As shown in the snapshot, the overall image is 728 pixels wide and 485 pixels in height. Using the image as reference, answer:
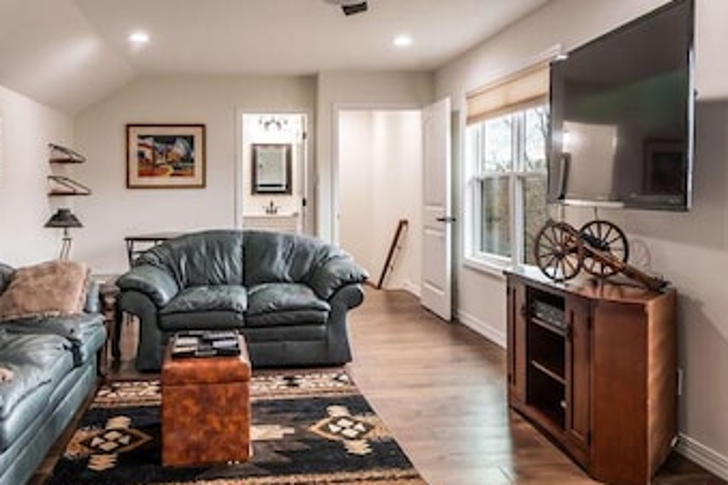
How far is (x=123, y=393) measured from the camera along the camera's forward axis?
385cm

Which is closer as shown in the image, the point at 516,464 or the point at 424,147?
the point at 516,464

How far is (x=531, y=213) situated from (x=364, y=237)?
4.03m

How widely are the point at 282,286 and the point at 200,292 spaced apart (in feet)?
2.08

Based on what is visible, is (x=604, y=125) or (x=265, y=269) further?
(x=265, y=269)

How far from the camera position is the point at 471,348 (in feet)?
16.8

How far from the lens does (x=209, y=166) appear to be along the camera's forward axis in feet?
22.2

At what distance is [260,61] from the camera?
595cm

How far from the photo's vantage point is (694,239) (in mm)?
3009

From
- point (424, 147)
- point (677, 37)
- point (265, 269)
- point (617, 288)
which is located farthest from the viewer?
point (424, 147)

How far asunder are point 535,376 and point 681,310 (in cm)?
84

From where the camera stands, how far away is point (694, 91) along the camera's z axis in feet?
9.12

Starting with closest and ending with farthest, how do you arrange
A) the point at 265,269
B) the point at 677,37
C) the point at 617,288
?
the point at 677,37 < the point at 617,288 < the point at 265,269

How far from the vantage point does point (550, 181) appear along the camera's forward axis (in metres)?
3.70

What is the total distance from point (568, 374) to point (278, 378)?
1917 millimetres

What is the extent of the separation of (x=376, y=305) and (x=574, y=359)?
4.00 metres

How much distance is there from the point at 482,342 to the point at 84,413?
3.08m

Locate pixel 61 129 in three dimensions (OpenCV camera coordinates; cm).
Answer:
(-305, -113, 607)

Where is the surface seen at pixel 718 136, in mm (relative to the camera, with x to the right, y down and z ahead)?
(1515, -469, 2844)

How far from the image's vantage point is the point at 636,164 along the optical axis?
2.94 m

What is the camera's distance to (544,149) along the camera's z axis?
4.56 metres

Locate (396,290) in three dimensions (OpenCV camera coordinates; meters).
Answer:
(0.37, 0.58, 8.05)

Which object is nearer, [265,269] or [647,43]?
[647,43]
